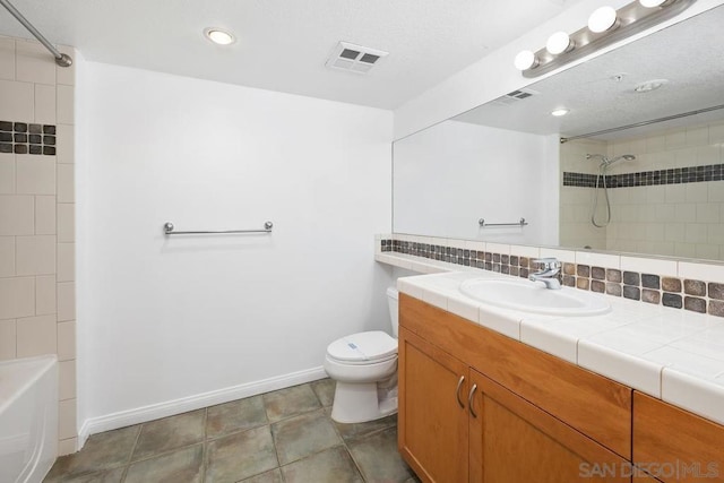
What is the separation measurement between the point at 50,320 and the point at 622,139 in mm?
2613

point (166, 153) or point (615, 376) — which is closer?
point (615, 376)

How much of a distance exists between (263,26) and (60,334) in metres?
1.74

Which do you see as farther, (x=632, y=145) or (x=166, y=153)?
(x=166, y=153)

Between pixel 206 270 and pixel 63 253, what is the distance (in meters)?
0.65

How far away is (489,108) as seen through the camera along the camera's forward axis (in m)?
1.70

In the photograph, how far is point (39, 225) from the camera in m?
1.52

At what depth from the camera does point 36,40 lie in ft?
4.88

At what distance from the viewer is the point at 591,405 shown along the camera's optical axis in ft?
2.33

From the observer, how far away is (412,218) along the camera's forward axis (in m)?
2.37

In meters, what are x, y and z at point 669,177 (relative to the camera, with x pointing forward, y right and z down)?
(1.09, 1.04, -0.22)

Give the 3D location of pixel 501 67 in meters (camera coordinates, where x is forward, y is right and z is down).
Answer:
(1.57, 0.68, -0.85)

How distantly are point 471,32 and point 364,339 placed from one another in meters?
1.66

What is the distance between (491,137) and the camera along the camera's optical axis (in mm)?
1828

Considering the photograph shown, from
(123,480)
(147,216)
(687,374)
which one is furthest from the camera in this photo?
(147,216)

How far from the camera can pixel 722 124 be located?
96cm

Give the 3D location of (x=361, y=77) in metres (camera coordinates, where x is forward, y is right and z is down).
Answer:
(1.90, 0.00, -0.97)

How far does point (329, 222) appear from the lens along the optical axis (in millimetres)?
2285

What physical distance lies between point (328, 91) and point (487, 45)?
3.22 ft

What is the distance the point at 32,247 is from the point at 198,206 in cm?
74

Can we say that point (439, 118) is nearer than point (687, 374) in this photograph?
No

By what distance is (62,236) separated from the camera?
1555 mm

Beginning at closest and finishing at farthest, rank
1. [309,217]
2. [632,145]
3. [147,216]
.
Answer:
[632,145], [147,216], [309,217]
